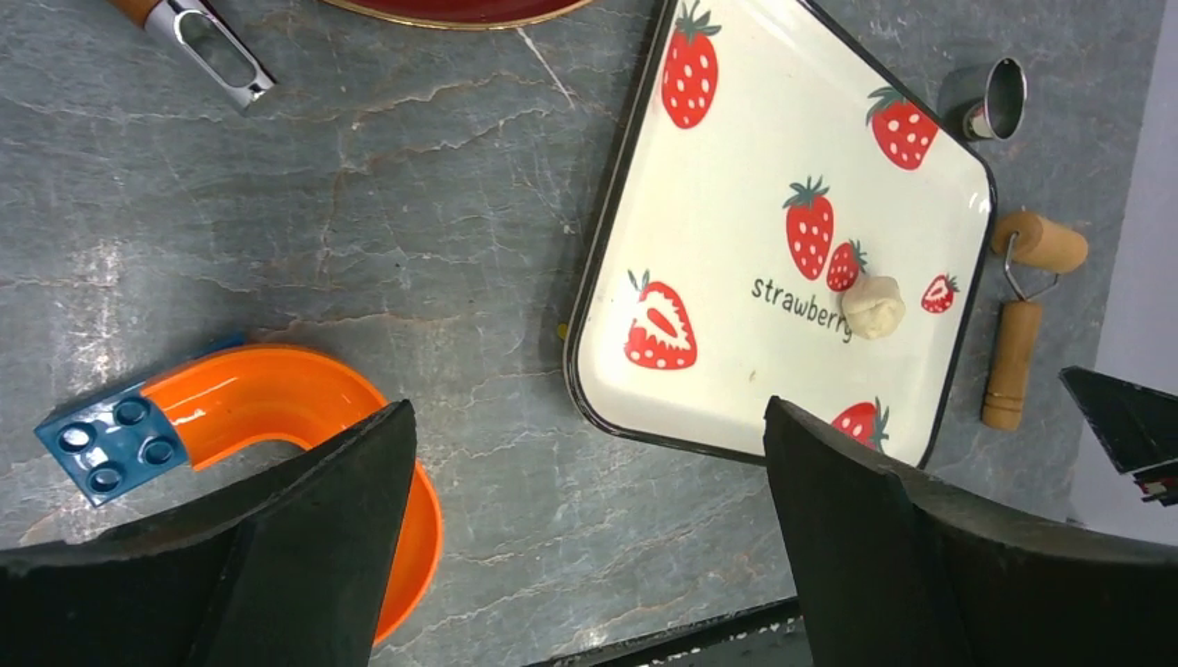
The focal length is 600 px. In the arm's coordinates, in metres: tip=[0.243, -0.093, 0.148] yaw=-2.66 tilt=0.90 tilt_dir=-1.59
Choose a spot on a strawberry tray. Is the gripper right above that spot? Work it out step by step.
Strawberry tray: at (795, 184)
Going straight down, the gripper lands at: (429, 345)
Error right in the picture ≈ 0.229 m
Error up in the picture ≈ 0.086 m
Picture right, in the arm's axes = (cos(yaw), sin(yaw)) = (cos(-2.66), sin(-2.66)) = (-0.886, -0.463)
Picture up, in the arm's axes = (-sin(yaw), cos(yaw)) = (0.463, -0.886)
Move = error right · picture right + error up · picture up = 0.229 · (-0.886, -0.463) + 0.086 · (0.463, -0.886) = (-0.163, -0.182) m
Goal = tip + move = (0.243, -0.093) + (-0.163, -0.182) = (0.080, -0.275) m
Length of the move = √((-0.163)² + (-0.182)²) = 0.244 m
Lined up (within 0.02 m)? 0.244 ≥ 0.02, so no
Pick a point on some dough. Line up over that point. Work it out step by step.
Dough: at (873, 305)
Going straight down, the gripper lands at: (429, 345)
Error right in the picture ≈ 0.285 m
Error up in the picture ≈ 0.009 m
Picture right, in the arm's axes = (cos(yaw), sin(yaw)) = (cos(-2.66), sin(-2.66)) = (-0.886, -0.463)
Picture up, in the arm's axes = (-sin(yaw), cos(yaw)) = (0.463, -0.886)
Move = error right · picture right + error up · picture up = 0.285 · (-0.886, -0.463) + 0.009 · (0.463, -0.886) = (-0.248, -0.140) m
Goal = tip + move = (0.243, -0.093) + (-0.248, -0.140) = (-0.005, -0.233) m
Length of the move = √((-0.248)² + (-0.140)²) = 0.285 m
Already lined up (within 0.02 m)? 0.285 ≥ 0.02, so no
